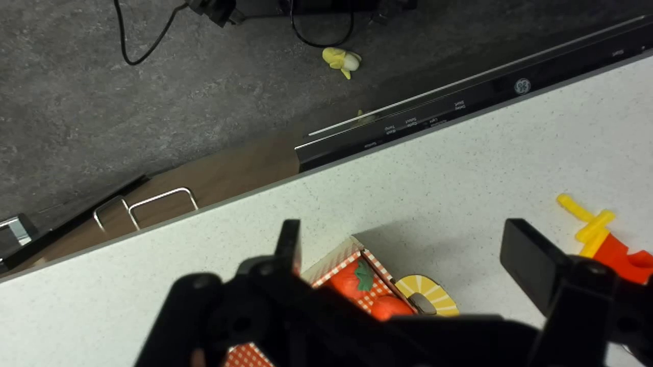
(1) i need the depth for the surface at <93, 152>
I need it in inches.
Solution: 55.6 inches
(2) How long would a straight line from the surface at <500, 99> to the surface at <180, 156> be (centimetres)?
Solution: 120.1 centimetres
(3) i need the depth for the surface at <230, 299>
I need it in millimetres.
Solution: 110 millimetres
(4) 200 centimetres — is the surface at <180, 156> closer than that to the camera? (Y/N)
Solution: Y
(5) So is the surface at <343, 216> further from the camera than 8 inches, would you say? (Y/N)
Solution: Y
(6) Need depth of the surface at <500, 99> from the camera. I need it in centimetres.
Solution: 50.2 centimetres
